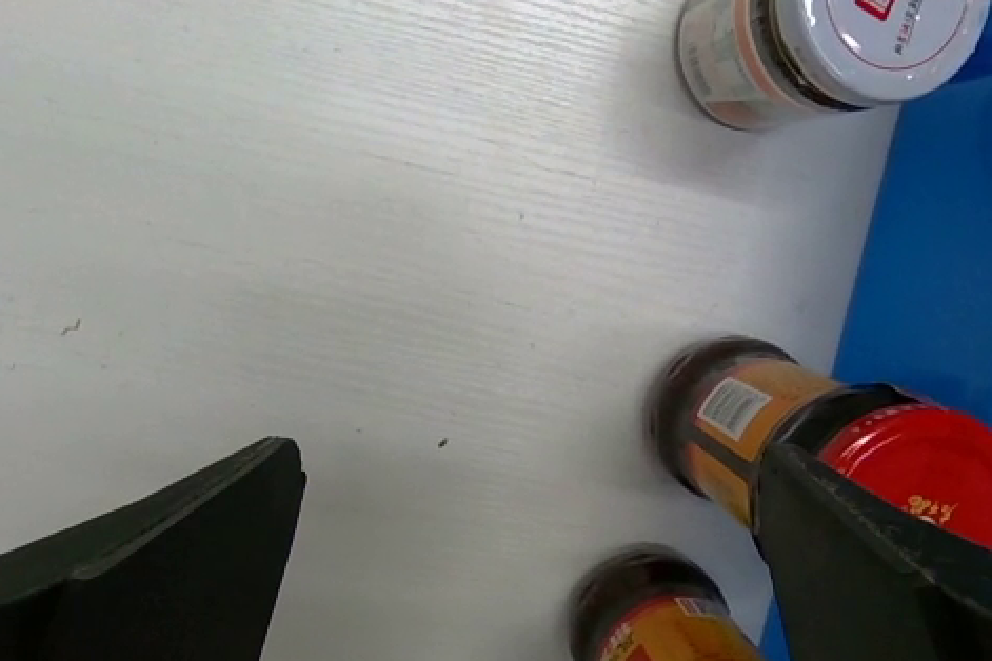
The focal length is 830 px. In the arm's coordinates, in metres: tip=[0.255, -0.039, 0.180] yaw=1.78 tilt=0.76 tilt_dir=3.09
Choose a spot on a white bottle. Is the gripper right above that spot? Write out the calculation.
White bottle: at (854, 11)
Where the gripper would land: (438, 345)
Error right in the picture ~ 0.106 m
Error up in the picture ~ 0.101 m
Picture right, in the arm's axes = (cos(yaw), sin(yaw)) = (cos(1.78), sin(1.78)) = (-0.208, 0.978)
Picture up, in the arm's axes = (-sin(yaw), cos(yaw)) = (-0.978, -0.208)
Move = error right * picture right + error up * picture up = 0.106 * (-0.208, 0.978) + 0.101 * (-0.978, -0.208) = (-0.121, 0.083) m
New position = tip + move = (0.255, -0.039) + (-0.121, 0.083) = (0.134, 0.044) m
Length of the move = sqrt((-0.121)**2 + 0.083**2) = 0.147 m
Lined up (within 0.02 m)? 0.147 >= 0.02, so no
